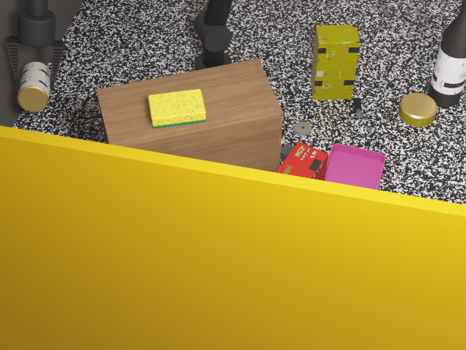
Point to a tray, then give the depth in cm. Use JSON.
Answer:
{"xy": [354, 166], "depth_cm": 173.5}

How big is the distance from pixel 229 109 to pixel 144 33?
0.67 metres

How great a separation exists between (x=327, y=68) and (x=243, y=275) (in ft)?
2.29

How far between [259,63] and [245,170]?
19.26 inches

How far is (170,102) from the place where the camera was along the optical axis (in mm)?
1423

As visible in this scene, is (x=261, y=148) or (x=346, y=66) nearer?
(x=261, y=148)

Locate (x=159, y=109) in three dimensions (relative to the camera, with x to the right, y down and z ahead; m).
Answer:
(-0.133, -0.118, 1.412)

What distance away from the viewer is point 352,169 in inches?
68.10

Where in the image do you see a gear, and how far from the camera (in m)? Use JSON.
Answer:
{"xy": [303, 128], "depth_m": 1.814}

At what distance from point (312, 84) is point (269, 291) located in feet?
2.38

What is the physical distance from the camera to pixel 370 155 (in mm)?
1745

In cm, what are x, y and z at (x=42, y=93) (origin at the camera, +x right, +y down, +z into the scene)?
(-41.1, -17.5, 169.9)

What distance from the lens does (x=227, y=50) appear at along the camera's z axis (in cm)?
199.0

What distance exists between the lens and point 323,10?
2.09m

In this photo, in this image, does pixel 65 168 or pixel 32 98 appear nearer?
pixel 65 168

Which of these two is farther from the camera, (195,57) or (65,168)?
(195,57)

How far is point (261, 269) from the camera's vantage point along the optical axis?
1.24m

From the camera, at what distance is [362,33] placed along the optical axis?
2034mm

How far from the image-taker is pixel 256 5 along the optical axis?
210.9 cm
